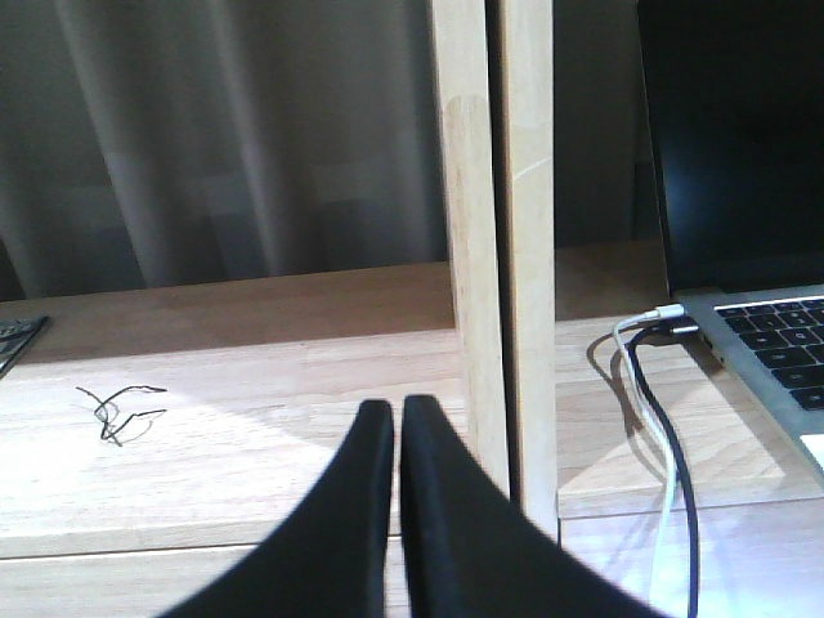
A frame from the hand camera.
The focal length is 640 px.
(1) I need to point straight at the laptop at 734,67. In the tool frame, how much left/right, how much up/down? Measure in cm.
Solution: 24.5 cm right and 4.6 cm up.
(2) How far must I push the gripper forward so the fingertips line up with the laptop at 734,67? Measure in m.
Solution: Around 0.374 m.
